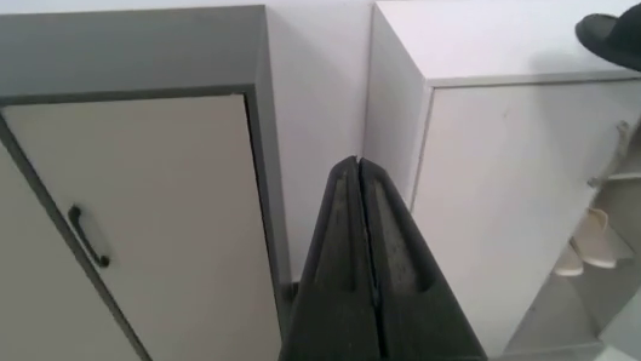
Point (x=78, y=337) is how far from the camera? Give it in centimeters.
Close to 59.7 cm.
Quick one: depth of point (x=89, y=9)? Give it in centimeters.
I'd estimate 55.3 cm.
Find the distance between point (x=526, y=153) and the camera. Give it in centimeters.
That's 43.3 cm.
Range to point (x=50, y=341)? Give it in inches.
I'd say 23.6 in.
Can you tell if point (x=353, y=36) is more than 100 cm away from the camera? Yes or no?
No
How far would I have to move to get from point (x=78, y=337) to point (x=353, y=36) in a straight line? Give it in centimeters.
~61.9 cm
